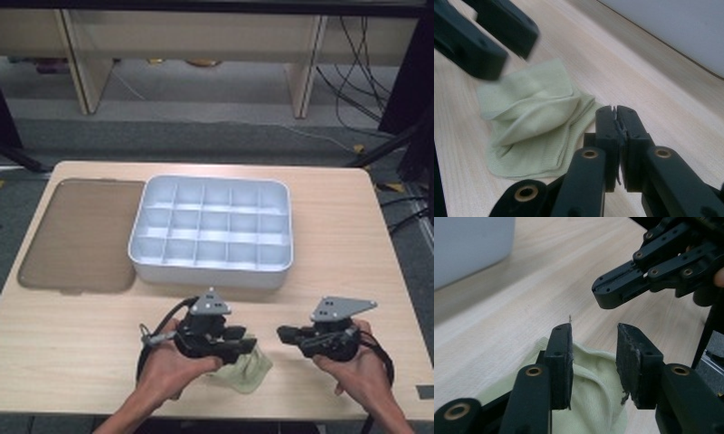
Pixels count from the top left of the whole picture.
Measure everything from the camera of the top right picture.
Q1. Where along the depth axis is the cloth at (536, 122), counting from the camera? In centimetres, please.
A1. 15.0

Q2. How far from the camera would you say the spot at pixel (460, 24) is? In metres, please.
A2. 0.095

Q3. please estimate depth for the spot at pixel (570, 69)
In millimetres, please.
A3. 210

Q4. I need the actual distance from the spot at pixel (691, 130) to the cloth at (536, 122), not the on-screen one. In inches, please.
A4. 4.7

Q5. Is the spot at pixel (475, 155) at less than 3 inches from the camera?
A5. No.

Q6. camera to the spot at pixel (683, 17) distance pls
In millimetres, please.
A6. 154

